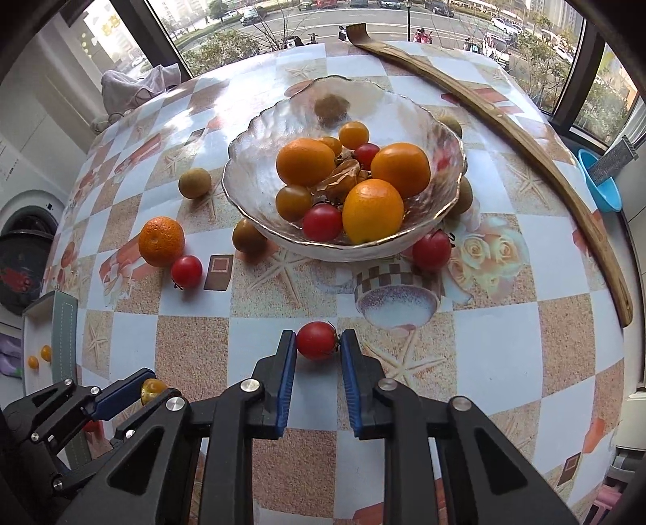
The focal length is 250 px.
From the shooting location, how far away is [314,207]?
5.24 inches

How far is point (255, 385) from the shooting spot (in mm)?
77

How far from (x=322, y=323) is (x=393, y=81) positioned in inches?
9.95

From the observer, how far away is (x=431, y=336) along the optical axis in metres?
0.121

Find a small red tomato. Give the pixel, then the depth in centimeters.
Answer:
(316, 340), 11.5 centimeters

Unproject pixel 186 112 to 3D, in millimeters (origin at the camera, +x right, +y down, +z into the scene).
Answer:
(-176, -222, 247)

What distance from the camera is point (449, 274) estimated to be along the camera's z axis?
0.129 meters

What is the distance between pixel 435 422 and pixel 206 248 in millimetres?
169

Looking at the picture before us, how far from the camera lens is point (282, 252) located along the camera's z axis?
0.153 meters

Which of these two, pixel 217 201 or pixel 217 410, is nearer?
pixel 217 410

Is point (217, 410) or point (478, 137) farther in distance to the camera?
point (478, 137)

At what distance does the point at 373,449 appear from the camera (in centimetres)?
10.7

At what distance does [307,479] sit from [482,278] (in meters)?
0.156

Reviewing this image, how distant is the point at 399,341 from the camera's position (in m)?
0.124

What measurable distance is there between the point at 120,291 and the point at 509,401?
305 mm

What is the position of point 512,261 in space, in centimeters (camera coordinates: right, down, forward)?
(12.6, -1.0, 12.3)

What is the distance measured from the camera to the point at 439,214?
0.089 meters

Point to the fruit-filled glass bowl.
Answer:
[258, 177]
